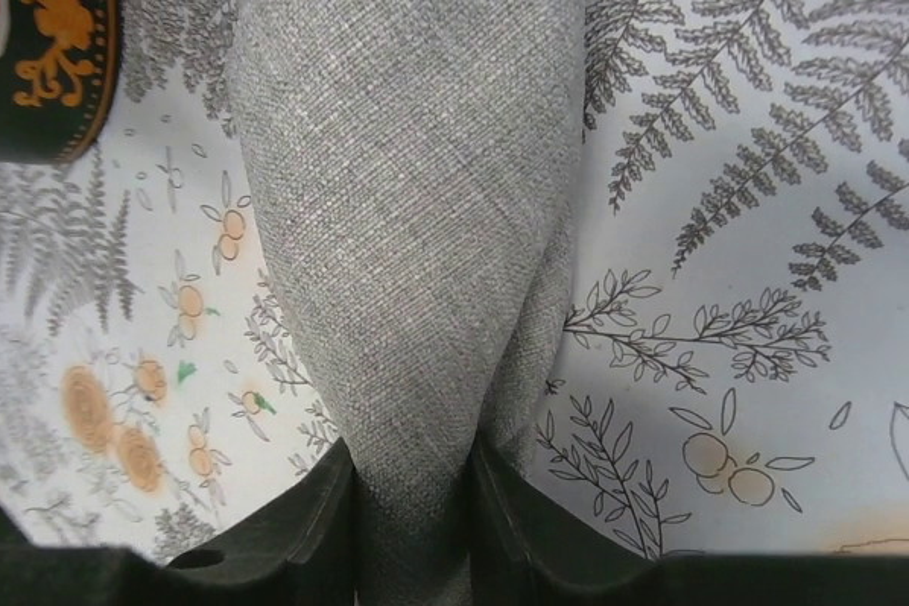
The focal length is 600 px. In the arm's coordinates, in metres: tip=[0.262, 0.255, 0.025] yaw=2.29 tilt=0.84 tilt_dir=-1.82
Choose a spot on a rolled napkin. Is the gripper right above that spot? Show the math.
Rolled napkin: at (408, 228)
Where the gripper would land: (445, 433)
Offset right in the picture ≈ 0.018 m (as if seen from straight overhead; perspective puts the point's pixel left of the landing spot)
Offset up in the picture ≈ 0.052 m
Picture right, in the arm's axes = (cos(yaw), sin(yaw)) = (cos(2.29), sin(2.29)) = (-0.659, 0.752)
Picture up, in the arm's axes = (-sin(yaw), cos(yaw)) = (-0.752, -0.659)
Move = offset right × picture right + offset up × picture up = 0.018 × (-0.659, 0.752) + 0.052 × (-0.752, -0.659) = (-0.051, -0.021) m
Target = tip + move = (0.262, 0.255) + (-0.051, -0.021) = (0.211, 0.234) m
Length of the move = √((-0.051)² + (-0.021)²) = 0.055 m
Lined up (within 0.02 m)? 0.055 ≥ 0.02, so no
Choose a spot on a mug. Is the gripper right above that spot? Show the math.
Mug: at (28, 69)
Where the gripper would land: (445, 433)
Offset right in the picture ≈ -0.133 m
Offset up in the picture ≈ 0.103 m
Picture right, in the arm's axes = (cos(yaw), sin(yaw)) = (cos(2.29), sin(2.29)) = (-0.659, 0.752)
Picture up, in the arm's axes = (-sin(yaw), cos(yaw)) = (-0.752, -0.659)
Move = offset right × picture right + offset up × picture up = -0.133 × (-0.659, 0.752) + 0.103 × (-0.752, -0.659) = (0.010, -0.168) m
Target = tip + move = (0.262, 0.255) + (0.010, -0.168) = (0.272, 0.087) m
Length of the move = √(0.010² + (-0.168)²) = 0.168 m
Lined up (within 0.02 m)? 0.168 ≥ 0.02, so no
